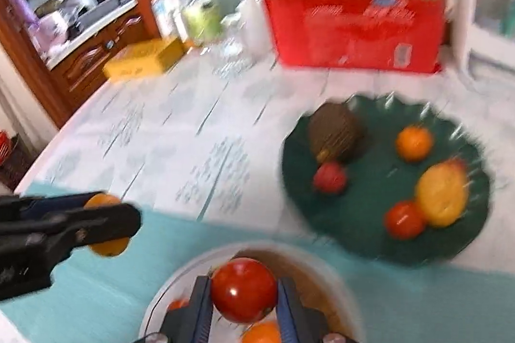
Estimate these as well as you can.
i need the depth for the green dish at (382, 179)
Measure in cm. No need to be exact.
About 29 cm.
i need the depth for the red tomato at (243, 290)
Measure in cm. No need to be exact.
About 11 cm.
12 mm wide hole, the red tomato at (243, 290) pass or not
No.
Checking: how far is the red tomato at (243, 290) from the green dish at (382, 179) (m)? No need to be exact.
About 0.24 m.
